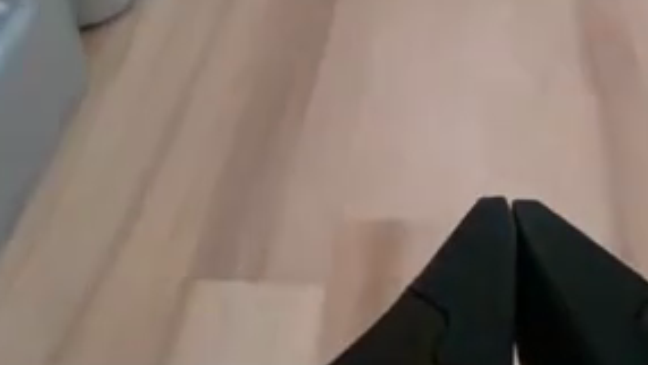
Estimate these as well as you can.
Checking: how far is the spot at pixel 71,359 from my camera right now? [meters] 0.235 meters
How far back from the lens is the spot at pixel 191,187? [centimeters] 27.2 centimeters
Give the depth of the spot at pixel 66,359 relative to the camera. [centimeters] 23.5 centimeters
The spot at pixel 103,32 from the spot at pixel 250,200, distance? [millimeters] 126 millimeters
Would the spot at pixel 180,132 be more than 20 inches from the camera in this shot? no
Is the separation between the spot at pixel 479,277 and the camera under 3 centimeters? no
